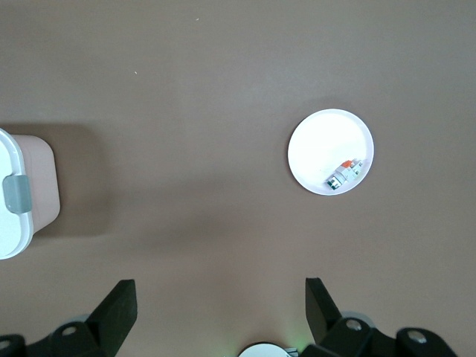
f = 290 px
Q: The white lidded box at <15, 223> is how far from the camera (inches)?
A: 19.4
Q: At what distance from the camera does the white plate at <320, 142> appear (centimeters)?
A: 62.2
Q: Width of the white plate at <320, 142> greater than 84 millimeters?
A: Yes
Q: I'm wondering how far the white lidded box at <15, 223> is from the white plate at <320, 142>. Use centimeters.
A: 59.8
